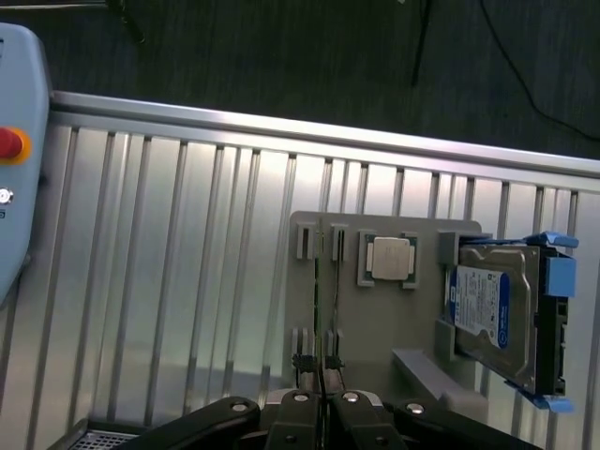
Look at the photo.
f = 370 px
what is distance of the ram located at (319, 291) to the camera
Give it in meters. 0.385 meters.
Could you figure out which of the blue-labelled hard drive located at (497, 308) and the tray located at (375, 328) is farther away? The tray.
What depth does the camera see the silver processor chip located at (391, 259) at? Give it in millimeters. 379 millimeters.
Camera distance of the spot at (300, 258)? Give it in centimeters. 37.2 centimeters.
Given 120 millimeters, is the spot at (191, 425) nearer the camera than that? Yep.
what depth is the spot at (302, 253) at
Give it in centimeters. 37.3 centimeters.
